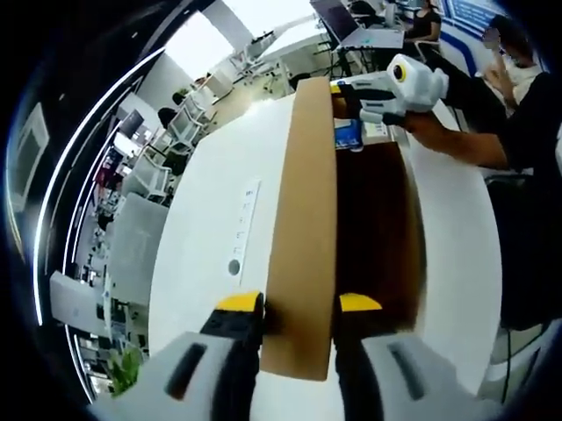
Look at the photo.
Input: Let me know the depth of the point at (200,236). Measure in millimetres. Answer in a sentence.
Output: The distance from the camera to the point at (200,236) is 567 millimetres.
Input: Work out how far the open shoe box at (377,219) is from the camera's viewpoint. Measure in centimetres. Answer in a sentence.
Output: Looking through the camera, the open shoe box at (377,219) is about 30.3 centimetres away.
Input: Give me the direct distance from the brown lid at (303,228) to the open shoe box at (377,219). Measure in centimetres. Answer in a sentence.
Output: Measured in 3D, the distance from the brown lid at (303,228) to the open shoe box at (377,219) is 23.4 centimetres.
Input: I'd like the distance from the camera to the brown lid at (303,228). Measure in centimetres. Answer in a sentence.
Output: Relative to the camera, the brown lid at (303,228) sits at a depth of 11.5 centimetres.
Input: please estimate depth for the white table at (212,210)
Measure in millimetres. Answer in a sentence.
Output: From the lens, the white table at (212,210) is about 589 millimetres away.
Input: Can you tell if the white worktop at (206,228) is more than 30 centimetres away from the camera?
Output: yes
